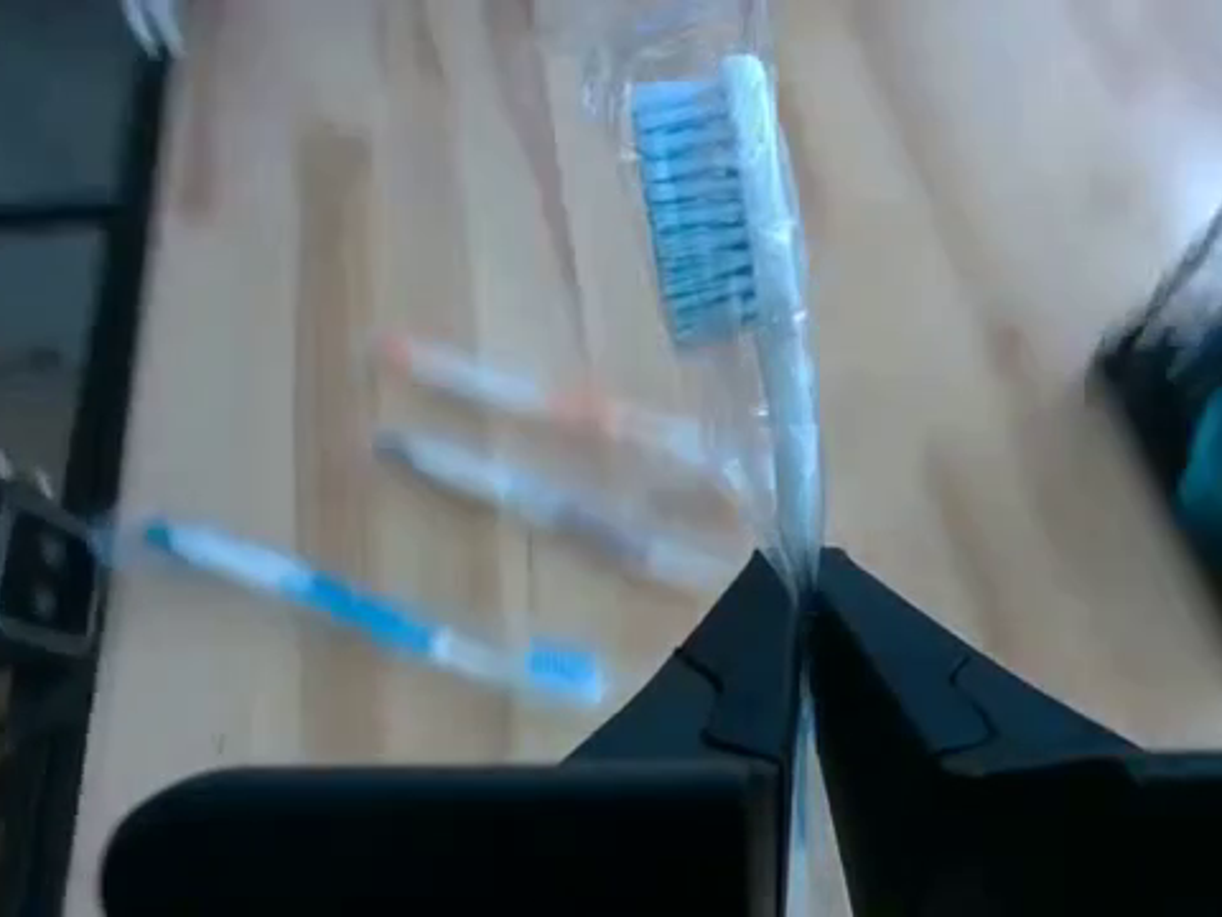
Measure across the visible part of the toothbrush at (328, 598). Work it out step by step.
Actual size ≈ 18.4 cm
Edge pixels: (144, 538), (605, 690)
Size in the image = √((605 - 144)² + (690 - 538)²) = 485 px
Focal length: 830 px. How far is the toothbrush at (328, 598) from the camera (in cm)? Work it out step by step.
Depth = focal length × actual size / size in the image = 830 × 18.4 / 485 = 31.5 cm
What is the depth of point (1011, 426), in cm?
36.7
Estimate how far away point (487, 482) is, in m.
0.331
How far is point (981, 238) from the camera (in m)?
0.415
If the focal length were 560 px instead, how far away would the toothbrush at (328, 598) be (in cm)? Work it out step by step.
Depth = focal length × actual size / size in the image = 560 × 18.4 / 485 = 21.2 cm
